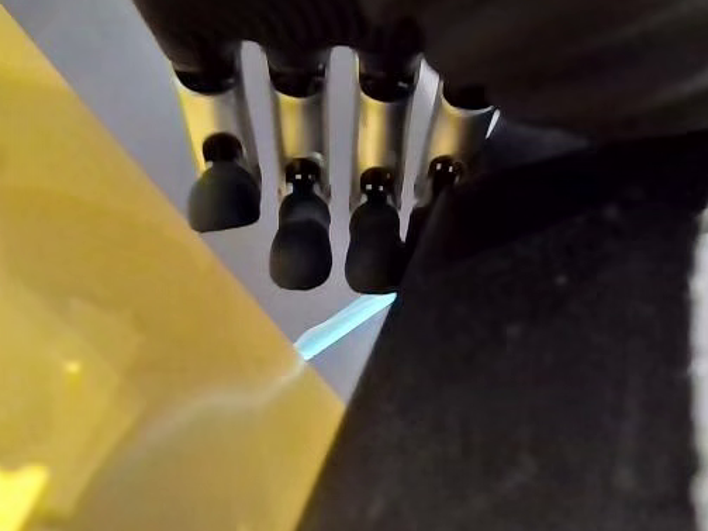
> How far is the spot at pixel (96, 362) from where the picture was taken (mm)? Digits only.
168
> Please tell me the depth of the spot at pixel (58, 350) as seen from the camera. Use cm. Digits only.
15.7
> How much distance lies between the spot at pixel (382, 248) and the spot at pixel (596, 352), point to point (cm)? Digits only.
5.8
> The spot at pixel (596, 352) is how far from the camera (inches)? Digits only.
3.0
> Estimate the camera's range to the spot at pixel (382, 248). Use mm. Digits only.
119
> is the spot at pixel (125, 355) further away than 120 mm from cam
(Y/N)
Y
